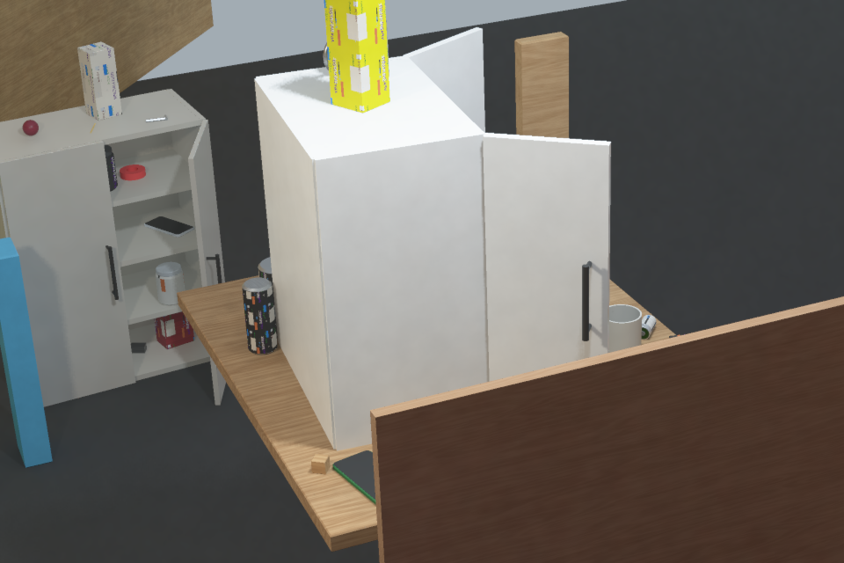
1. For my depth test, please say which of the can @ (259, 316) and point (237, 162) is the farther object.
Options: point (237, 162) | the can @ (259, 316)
point (237, 162)
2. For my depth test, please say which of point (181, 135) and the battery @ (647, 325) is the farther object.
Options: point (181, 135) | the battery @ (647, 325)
point (181, 135)
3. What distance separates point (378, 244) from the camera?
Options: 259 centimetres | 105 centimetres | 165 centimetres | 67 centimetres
259 centimetres
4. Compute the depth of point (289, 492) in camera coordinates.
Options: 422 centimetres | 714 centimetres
422 centimetres
